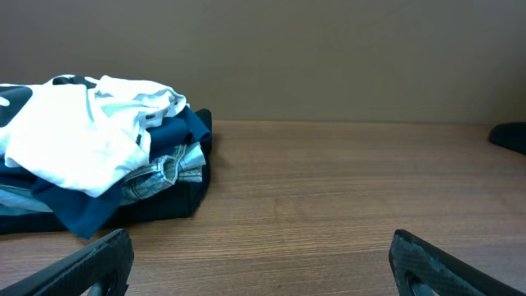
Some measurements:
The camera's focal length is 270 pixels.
<question>Advance the TCP 30 cm along its approach direction: would it remain short of the black garment at x=174, y=204?
A. No
B. Yes</question>
<answer>A</answer>
